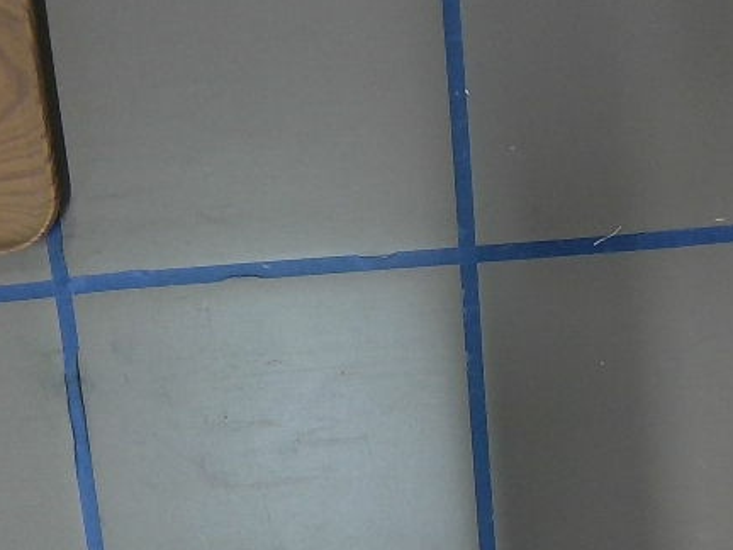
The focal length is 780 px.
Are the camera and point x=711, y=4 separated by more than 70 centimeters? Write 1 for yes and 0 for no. 0
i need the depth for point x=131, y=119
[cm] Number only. 46.9
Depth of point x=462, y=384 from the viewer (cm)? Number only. 46.4
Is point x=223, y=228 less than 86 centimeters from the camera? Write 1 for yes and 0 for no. 1
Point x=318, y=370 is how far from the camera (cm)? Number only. 47.2
